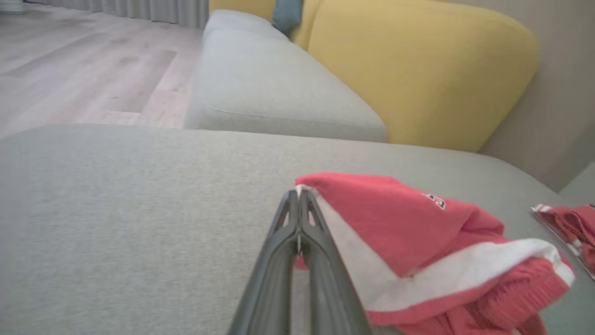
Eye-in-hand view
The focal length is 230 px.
Q1. whether pixel (x=50, y=262) is farther from the viewer than pixel (x=526, y=33)
A1. nope

Q2. please estimate depth for pixel (x=150, y=199)
Report lengths in centimeters. Number only.
A2. 22.4

Q3. If you measured straight from pixel (x=180, y=321) to pixel (x=50, y=262) with a ruler, what would you get in centimeters? Number only.
A3. 11.3

Q4. How far off is pixel (x=180, y=321) from whoever took this picture in centimeters? Number only.
A4. 15.2

Q5. I want to know how far pixel (x=404, y=140) is from the camera. Report lengths in centimeters. Number only.
A5. 69.0

Q6. Camera distance of pixel (x=133, y=242) in centimeters? Number only.
A6. 18.7

Q7. Where along the depth axis is pixel (x=260, y=234), counting from the camera in centimeters? Number only.
A7. 21.8

Q8. Now find how far pixel (x=404, y=140) is from pixel (x=260, y=234). Report lengths in centimeters. Number only.
A8. 61.8

